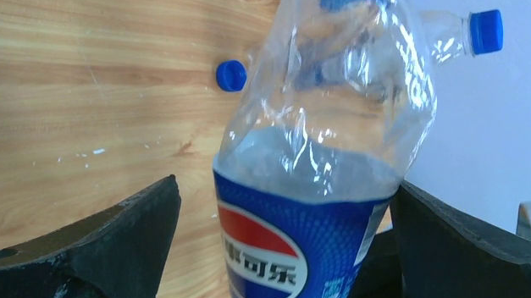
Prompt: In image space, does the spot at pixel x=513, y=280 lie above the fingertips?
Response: no

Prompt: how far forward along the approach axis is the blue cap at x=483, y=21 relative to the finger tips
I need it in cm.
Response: approximately 14.8 centimetres

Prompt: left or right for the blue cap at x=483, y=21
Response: right

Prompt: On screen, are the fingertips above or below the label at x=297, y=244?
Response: above

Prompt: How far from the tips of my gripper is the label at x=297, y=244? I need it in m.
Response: approximately 0.027 metres

